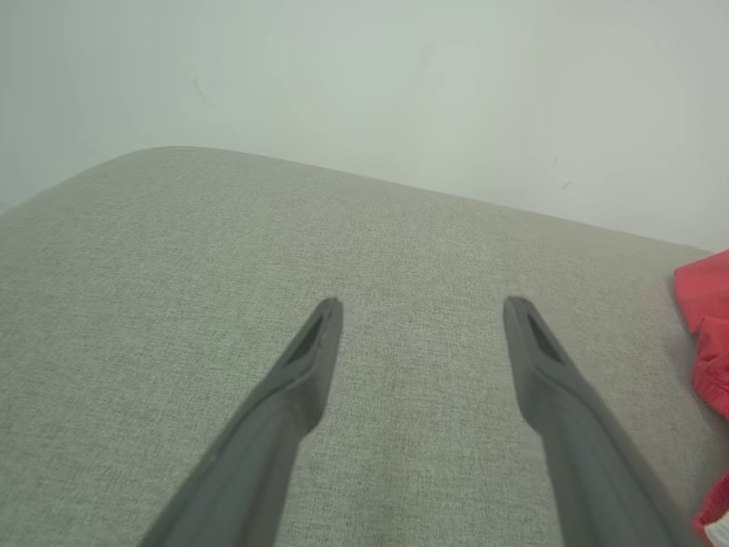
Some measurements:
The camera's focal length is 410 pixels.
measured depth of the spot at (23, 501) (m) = 0.170
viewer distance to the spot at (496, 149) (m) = 0.617
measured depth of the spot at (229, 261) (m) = 0.294
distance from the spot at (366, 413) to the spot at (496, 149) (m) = 0.529
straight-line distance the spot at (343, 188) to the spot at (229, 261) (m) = 0.181
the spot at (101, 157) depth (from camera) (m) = 0.693
